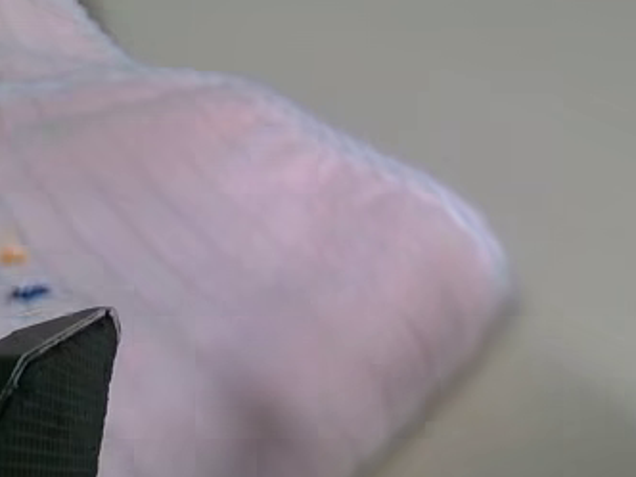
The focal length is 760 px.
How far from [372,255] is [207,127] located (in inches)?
2.61

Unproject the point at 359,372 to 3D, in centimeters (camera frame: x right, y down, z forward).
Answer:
(1.0, 3.2, 17.7)

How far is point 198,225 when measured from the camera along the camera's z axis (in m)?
0.204

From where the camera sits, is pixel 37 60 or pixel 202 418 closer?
pixel 202 418

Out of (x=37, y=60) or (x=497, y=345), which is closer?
(x=497, y=345)

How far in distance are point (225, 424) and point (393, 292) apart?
0.183 feet

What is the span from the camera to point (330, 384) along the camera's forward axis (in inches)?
6.85

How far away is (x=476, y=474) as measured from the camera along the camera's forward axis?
0.533ft

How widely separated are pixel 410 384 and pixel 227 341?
0.145 ft

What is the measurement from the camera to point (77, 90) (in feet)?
0.783

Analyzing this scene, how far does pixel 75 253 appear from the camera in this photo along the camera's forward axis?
0.192 meters

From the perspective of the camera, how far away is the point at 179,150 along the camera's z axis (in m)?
0.223

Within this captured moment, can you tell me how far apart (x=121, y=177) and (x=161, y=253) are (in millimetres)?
33

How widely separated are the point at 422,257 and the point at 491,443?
5.2cm

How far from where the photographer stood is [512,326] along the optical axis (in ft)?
0.645

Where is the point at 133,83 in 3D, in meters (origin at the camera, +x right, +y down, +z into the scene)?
(-0.058, -0.049, 0.242)

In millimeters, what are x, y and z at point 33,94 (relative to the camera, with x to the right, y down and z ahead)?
(-88, -44, 236)

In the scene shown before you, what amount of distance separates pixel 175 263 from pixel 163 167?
3.7 centimetres

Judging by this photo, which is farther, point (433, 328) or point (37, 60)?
point (37, 60)

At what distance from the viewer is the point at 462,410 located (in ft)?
0.576

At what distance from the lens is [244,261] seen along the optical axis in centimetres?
19.6
